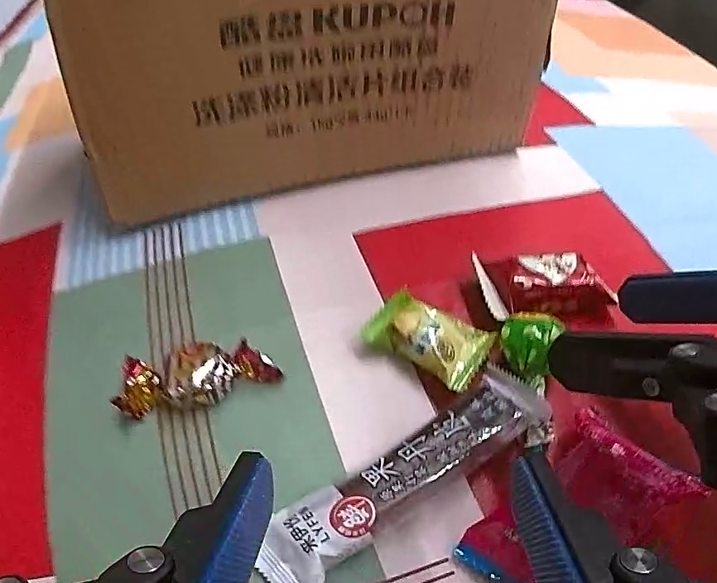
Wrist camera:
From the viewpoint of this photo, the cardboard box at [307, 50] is 0.20 metres away.
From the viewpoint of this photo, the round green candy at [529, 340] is 0.17 metres away.
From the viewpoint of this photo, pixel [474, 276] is 0.22 metres away.
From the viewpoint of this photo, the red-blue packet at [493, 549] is 0.14 metres away.
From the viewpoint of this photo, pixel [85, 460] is 0.16 metres away.
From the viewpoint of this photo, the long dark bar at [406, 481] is 0.15 metres away.
